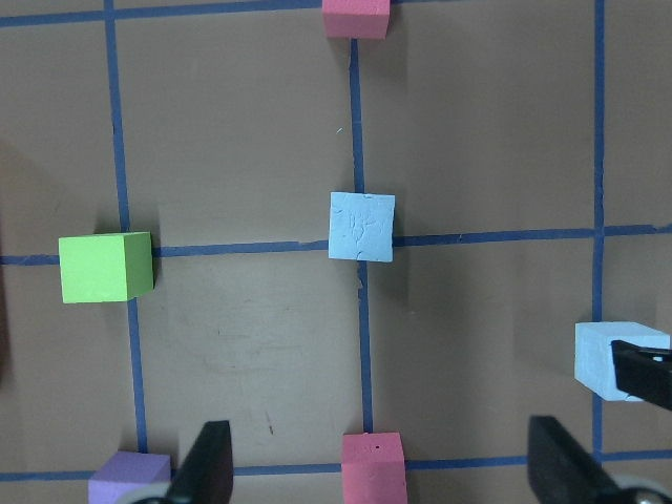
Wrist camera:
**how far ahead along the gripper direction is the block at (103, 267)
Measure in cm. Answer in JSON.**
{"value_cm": 29.2}

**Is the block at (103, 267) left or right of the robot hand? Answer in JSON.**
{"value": "left"}

